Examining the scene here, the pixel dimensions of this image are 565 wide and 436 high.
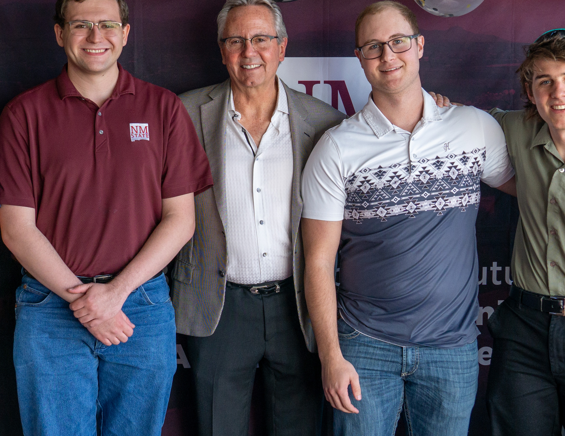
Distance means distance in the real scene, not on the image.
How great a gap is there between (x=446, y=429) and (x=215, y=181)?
1.05 metres

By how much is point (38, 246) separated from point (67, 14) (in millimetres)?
712

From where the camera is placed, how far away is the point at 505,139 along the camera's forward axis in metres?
2.51

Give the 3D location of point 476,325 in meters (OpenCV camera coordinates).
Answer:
(0.63, 0.35, 2.56)

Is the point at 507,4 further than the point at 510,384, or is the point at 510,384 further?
the point at 507,4

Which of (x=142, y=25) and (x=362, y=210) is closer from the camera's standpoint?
(x=362, y=210)

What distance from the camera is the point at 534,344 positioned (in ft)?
7.65

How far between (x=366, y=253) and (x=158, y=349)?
701 millimetres

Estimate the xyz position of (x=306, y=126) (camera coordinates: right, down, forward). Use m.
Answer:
(0.08, -0.30, 2.58)

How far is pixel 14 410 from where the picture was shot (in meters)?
2.90

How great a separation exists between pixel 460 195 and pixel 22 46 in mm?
1607

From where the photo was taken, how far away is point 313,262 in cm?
237

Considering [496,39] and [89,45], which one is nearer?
[89,45]

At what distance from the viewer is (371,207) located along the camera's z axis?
2.37 m

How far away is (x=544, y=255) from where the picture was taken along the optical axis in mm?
2317

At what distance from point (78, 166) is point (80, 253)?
263 millimetres

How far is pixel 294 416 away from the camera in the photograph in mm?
2634

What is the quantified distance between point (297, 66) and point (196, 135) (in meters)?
0.54

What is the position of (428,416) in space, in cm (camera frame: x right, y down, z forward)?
(45, 60, 241)

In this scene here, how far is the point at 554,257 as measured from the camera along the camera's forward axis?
229cm

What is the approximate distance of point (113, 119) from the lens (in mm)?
2435
